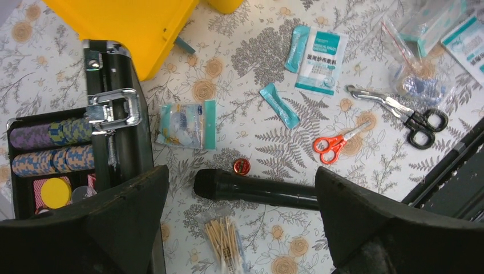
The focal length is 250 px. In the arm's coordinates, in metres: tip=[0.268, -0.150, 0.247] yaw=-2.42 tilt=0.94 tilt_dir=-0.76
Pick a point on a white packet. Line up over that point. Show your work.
White packet: at (319, 71)
Spot straight below the gripper: (259, 160)
Offset right in the picture ≈ 0.092 m
Offset up in the picture ≈ 0.136 m
Picture right, in the arm's axes = (cos(yaw), sin(yaw)) = (cos(-2.42), sin(-2.42)) = (-0.751, -0.661)
Picture up, in the arm's axes = (-sin(yaw), cos(yaw)) = (0.661, -0.751)
Move = offset right * picture right + offset up * picture up = 0.092 * (-0.751, -0.661) + 0.136 * (0.661, -0.751) = (0.021, -0.163) m
New position = tip + move = (0.268, -0.150) + (0.021, -0.163) = (0.289, -0.313) m
Length of the move = sqrt(0.021^2 + (-0.163)^2) = 0.164 m
Lined up already (within 0.02 m)? 0.164 >= 0.02, so no
